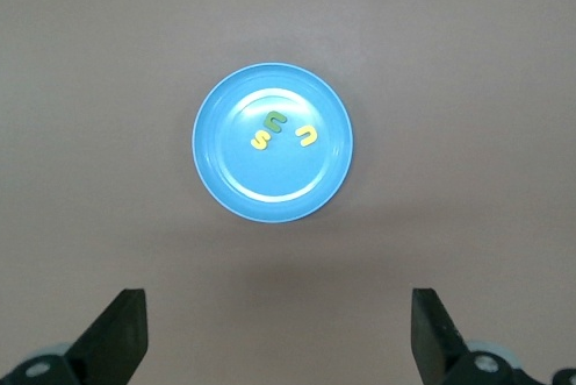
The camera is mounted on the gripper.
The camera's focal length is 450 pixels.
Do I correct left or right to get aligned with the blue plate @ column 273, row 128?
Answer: left
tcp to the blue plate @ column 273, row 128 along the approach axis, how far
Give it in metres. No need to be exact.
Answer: 0.41m
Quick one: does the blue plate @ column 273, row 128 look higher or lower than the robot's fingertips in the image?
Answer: higher
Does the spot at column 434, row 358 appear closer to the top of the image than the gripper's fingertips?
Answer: no
